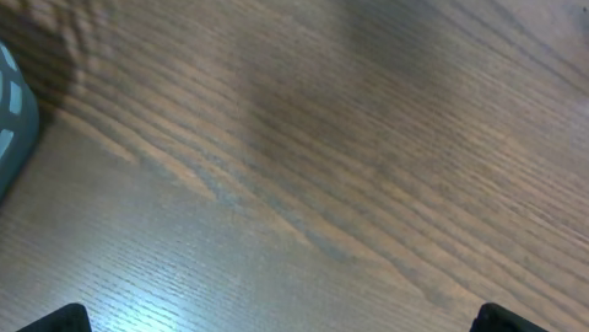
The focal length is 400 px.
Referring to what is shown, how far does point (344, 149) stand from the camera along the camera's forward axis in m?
0.288

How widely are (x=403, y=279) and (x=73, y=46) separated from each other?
0.926 feet

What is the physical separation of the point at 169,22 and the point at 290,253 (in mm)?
183

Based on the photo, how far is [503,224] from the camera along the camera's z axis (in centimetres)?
29.6

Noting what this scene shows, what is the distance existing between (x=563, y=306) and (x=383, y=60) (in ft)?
0.735

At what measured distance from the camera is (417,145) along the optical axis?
0.968 ft

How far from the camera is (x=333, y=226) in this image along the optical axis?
0.279 m

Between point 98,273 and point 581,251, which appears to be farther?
point 581,251

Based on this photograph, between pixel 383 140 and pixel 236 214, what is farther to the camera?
pixel 383 140

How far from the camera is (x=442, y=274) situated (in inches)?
11.22

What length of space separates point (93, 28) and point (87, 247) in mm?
151

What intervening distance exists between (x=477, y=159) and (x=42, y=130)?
30.9 centimetres

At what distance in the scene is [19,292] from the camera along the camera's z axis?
24.8 centimetres

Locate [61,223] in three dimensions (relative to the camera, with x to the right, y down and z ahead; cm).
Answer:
(-15.5, 3.8, 25.7)

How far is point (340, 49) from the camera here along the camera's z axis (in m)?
0.297

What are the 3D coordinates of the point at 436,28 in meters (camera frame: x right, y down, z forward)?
(0.106, -0.103, 0.309)

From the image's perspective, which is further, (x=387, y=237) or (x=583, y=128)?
(x=583, y=128)

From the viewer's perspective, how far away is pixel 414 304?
28.0 centimetres

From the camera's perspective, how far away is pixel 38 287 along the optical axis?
250 millimetres

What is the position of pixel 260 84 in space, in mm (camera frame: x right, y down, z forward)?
(-24, -58, 286)

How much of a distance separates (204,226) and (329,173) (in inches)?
3.72
